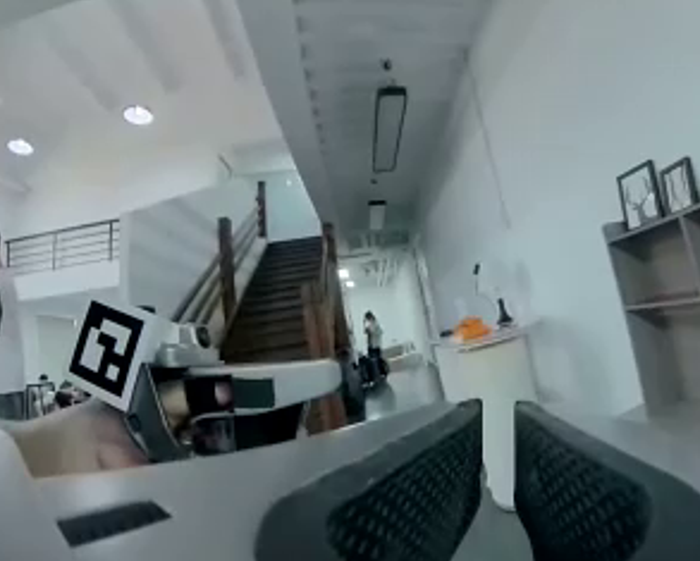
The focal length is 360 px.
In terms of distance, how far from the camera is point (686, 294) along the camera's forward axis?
2.126ft

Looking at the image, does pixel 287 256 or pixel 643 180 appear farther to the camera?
pixel 287 256

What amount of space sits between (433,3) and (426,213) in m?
2.64

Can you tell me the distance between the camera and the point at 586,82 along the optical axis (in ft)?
3.15

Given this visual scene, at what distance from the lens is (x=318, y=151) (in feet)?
10.48

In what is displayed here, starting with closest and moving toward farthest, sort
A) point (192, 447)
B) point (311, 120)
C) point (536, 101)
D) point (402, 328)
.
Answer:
point (192, 447) → point (536, 101) → point (311, 120) → point (402, 328)

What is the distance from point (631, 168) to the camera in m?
0.84

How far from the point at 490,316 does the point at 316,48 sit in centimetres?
198.0

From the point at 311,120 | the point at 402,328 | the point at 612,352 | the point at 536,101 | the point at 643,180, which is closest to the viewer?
the point at 643,180

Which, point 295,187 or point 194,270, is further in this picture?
point 295,187

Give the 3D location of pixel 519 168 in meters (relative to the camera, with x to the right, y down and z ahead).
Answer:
(0.835, -0.578, 1.640)

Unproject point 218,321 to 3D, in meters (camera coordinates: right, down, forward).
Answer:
(-1.632, 0.505, 4.778)

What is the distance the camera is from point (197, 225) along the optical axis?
4659 millimetres

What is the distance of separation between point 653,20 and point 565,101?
53.5 centimetres

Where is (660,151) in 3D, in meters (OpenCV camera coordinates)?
(0.833, -0.357, 0.700)

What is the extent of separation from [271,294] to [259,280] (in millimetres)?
420

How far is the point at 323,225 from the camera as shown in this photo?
4966 millimetres

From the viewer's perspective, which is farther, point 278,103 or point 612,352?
point 278,103

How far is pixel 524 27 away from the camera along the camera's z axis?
1.30m

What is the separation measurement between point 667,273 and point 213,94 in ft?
14.07

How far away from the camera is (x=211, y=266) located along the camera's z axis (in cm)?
480.8

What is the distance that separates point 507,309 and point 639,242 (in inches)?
41.97

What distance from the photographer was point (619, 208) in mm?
935
